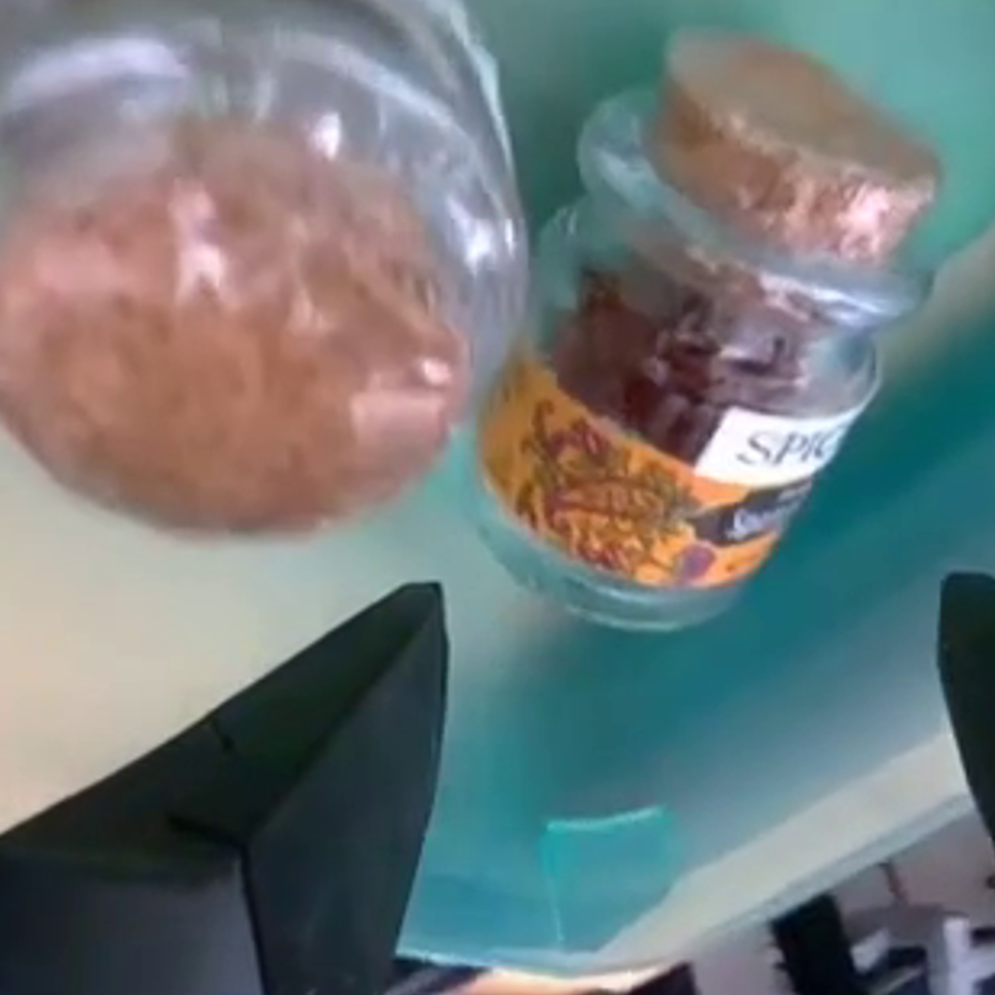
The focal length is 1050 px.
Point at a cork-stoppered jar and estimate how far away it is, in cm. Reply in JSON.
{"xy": [690, 378], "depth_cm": 10.3}
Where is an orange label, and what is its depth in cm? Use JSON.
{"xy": [668, 529], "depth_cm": 11.2}
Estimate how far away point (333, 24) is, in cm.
6.1
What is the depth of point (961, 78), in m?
0.127
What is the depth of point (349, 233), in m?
0.060
